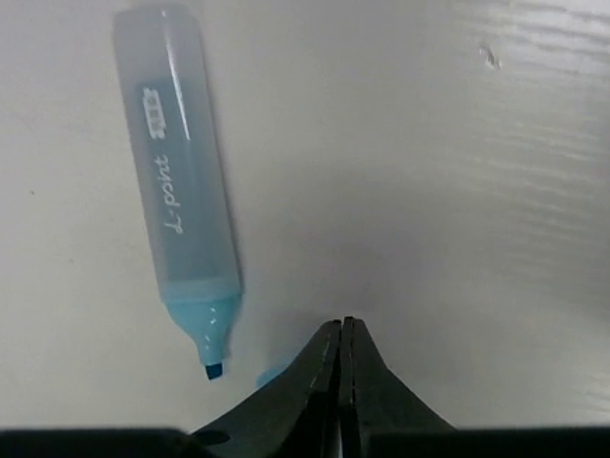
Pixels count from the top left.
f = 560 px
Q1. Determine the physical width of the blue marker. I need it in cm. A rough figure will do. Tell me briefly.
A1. The blue marker: about 2 cm.

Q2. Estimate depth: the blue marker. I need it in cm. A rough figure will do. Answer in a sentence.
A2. I'd estimate 15 cm.

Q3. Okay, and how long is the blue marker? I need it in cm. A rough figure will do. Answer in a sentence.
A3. It measures roughly 11 cm.

